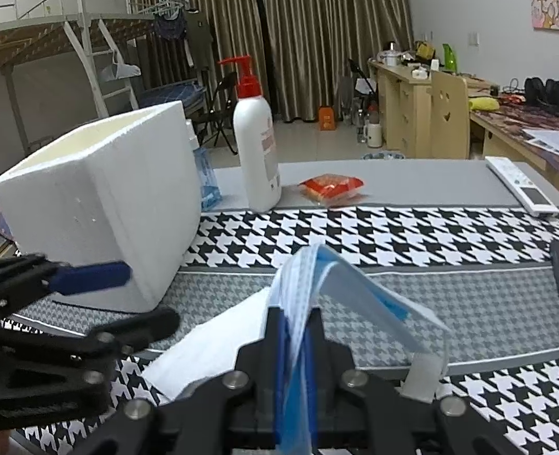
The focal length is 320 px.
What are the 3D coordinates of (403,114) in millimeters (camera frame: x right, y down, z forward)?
(781, -723, 1843)

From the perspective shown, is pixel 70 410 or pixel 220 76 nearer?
pixel 70 410

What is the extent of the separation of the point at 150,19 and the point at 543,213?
3129 millimetres

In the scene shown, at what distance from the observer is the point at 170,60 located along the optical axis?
353.3cm

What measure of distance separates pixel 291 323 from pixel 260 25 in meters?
3.95

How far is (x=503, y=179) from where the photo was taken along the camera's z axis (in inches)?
15.96

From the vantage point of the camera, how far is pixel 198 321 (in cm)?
27.1

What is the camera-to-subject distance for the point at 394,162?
515mm

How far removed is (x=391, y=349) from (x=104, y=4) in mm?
4304

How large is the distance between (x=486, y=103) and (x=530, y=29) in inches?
30.95

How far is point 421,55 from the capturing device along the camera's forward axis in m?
2.38

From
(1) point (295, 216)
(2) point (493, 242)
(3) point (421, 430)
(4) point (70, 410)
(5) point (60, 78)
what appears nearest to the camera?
(3) point (421, 430)

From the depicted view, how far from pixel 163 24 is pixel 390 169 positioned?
2.95 metres

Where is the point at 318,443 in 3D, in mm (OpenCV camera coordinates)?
(9, 51, 63)

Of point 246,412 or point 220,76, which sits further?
point 220,76

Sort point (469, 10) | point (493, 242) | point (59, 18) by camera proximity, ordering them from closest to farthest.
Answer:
point (493, 242)
point (59, 18)
point (469, 10)

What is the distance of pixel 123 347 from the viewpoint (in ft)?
0.44

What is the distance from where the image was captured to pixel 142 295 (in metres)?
0.27

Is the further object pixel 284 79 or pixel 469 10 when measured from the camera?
pixel 284 79

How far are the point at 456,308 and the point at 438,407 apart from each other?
0.21 metres

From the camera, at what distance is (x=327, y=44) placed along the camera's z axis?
3.28 meters

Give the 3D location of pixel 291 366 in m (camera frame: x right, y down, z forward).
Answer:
(0.004, 0.044, 0.095)

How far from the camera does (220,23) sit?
10.618 ft
